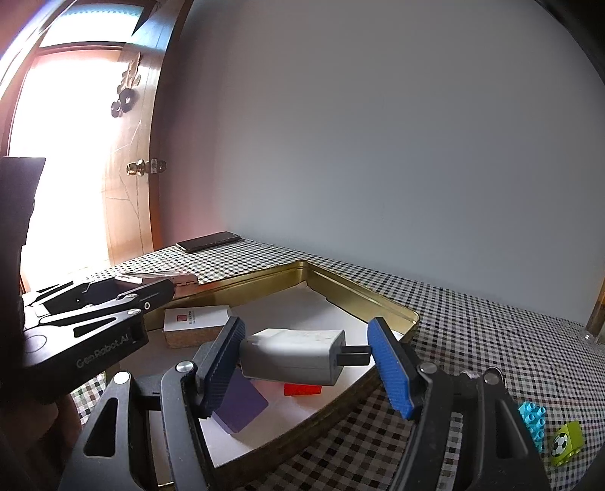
**Does the camera see the purple card at 240,406 at a greater distance than the white charger at 293,357? Yes or no?**
yes

**Depth of the surface at 276,284 from the viewer? (Unit: centimeters)**
approximately 32.8 cm

**What is the direct line distance between the purple card at 240,406 and the white charger at 293,357? (Unit: centimeters)**
approximately 8.3 cm

**What's the range from the camera to the surface at 395,312? (Unit: centimeters)**
approximately 24.3 cm

**How much distance separates the camera from the surface at 290,315? (Unit: centimeters)**
approximately 28.7 cm

**Along the viewing direction, how far away is the surface at 402,93? (Unit: centimeters)**
approximately 34.2 cm

**Camera distance of the surface at 266,294? (Unit: centimeters)**
approximately 31.9 cm

